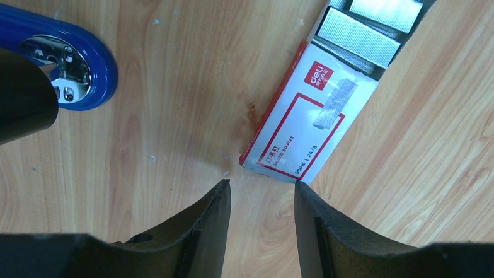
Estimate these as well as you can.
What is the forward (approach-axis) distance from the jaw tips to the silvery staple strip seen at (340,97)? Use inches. 0.7 inches
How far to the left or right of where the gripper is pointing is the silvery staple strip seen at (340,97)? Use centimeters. right: 3.6 centimeters
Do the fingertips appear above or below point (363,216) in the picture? above
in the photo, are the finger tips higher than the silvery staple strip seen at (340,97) no
